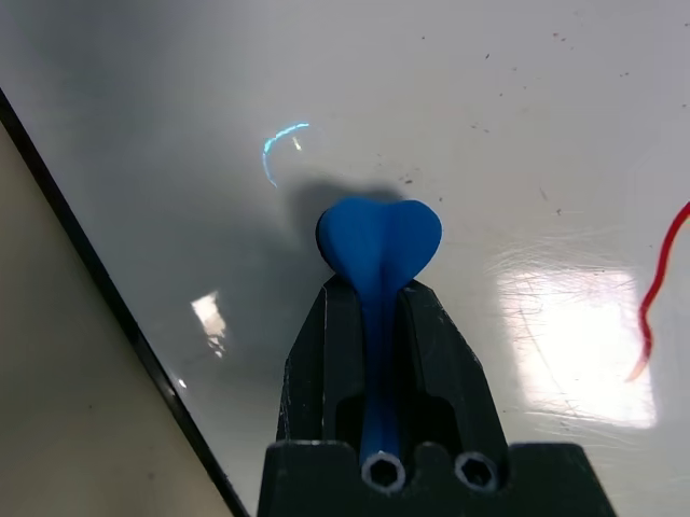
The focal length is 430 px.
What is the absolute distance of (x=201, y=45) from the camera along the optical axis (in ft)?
0.41

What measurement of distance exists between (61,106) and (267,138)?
0.06 meters

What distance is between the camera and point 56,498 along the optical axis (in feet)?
0.37

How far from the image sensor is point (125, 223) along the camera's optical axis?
133mm

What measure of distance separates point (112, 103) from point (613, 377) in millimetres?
178

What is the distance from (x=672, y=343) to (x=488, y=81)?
99 millimetres

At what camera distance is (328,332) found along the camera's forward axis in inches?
3.62

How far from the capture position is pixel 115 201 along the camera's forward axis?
0.434ft

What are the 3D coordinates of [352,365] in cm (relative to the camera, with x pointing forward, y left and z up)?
(8.4, -0.3, -2.1)

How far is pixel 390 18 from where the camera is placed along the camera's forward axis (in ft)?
0.40

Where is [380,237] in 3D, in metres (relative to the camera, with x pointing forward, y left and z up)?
(0.114, -0.011, 0.006)

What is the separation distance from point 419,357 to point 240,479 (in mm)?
89

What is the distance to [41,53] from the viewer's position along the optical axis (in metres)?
0.13

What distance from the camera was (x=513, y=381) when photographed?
5.34 inches
